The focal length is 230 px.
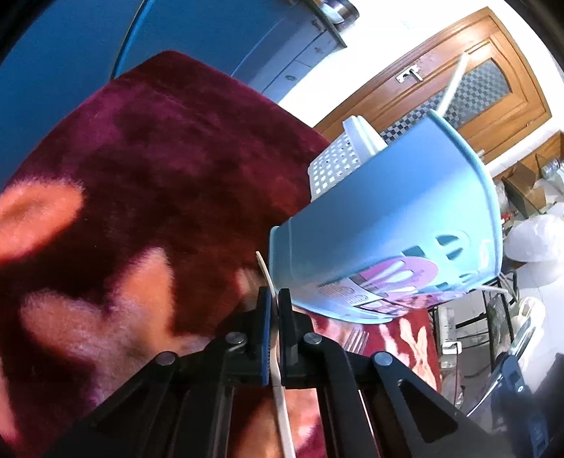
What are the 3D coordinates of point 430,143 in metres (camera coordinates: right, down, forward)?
(0.070, -0.041, 0.084)

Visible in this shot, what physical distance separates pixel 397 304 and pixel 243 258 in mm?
120

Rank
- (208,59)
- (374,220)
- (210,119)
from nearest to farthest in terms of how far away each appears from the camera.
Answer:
(374,220) → (210,119) → (208,59)

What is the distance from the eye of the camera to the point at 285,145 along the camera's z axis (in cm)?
25.0

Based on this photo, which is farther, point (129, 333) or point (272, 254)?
point (272, 254)

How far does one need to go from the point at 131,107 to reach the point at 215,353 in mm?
179

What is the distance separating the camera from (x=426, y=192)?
8.2 centimetres

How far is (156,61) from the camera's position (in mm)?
177

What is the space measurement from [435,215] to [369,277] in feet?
0.168

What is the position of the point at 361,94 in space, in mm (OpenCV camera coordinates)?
(500, -845, 1173)

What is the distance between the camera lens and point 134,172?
0.111 meters

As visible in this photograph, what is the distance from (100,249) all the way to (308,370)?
0.102 m

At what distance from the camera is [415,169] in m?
0.088

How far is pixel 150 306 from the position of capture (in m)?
0.085

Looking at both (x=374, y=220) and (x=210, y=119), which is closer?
(x=374, y=220)

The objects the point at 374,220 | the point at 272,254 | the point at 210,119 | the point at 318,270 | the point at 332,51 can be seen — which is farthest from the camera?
the point at 332,51

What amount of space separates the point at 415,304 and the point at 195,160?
200 millimetres

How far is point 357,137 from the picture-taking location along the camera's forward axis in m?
0.191

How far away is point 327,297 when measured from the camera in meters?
0.141

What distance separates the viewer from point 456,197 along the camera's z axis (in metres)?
0.074

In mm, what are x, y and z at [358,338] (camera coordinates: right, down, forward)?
(68, 97, 175)

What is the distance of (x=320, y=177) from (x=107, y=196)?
0.637 feet

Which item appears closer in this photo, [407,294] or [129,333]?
[129,333]
